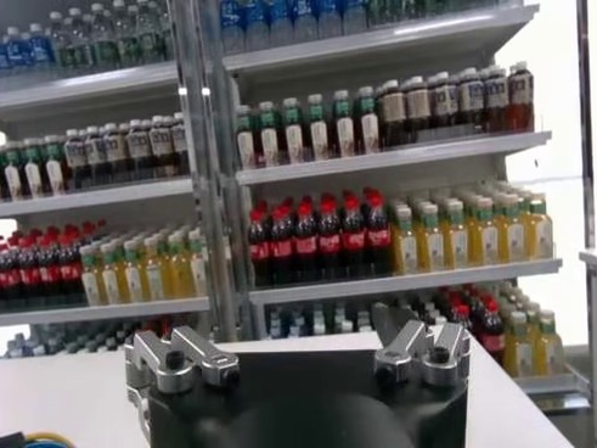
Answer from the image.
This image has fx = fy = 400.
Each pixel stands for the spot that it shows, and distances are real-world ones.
point column 512, row 219–point column 140, row 291 distance ... 1113 mm
point column 359, row 96 z-depth ... 1180 mm
3D dist point column 359, row 96 to point column 409, row 264 ... 506 mm
farther object (point column 409, row 264 | point column 556, row 62) ... Point column 556, row 62
point column 512, row 219 distance from lens ... 1139 mm
